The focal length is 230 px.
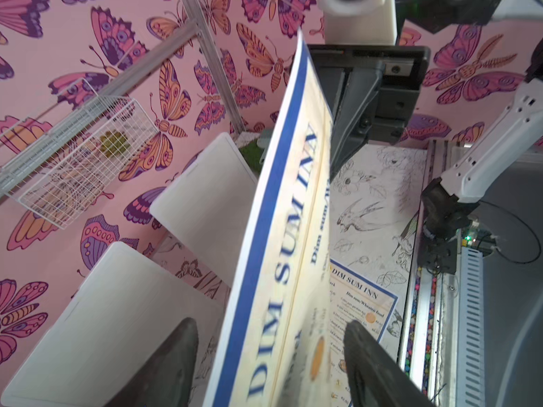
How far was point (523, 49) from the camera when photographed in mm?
493

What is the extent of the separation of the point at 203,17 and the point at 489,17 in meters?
0.787

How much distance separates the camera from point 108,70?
1.951ft

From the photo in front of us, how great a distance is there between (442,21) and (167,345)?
12.40 inches

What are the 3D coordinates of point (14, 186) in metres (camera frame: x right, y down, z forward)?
(-0.501, -0.031, 0.459)

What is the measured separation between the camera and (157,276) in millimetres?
472

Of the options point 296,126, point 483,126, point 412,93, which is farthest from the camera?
point 483,126

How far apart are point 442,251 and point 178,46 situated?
891 millimetres

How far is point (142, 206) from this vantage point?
0.744 m

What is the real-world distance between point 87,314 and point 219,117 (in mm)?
765

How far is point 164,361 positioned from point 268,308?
0.107 ft

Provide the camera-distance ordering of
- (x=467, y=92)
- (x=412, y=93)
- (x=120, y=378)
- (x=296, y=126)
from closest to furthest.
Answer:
(x=296, y=126) < (x=412, y=93) < (x=120, y=378) < (x=467, y=92)

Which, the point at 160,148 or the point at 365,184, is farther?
the point at 160,148

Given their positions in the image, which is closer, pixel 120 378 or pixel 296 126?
pixel 296 126

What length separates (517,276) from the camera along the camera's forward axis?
477 mm

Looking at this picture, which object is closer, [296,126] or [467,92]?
[296,126]

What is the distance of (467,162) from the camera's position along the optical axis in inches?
16.57

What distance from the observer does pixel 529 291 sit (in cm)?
45.9

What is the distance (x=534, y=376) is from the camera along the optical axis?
1.302ft

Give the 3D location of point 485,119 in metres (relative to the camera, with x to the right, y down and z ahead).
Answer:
(0.568, -0.210, 0.619)

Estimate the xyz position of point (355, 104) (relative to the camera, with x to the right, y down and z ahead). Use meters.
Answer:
(0.059, -0.066, 0.165)

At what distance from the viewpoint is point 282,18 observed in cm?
66.0

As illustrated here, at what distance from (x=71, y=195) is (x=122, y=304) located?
13.06 inches
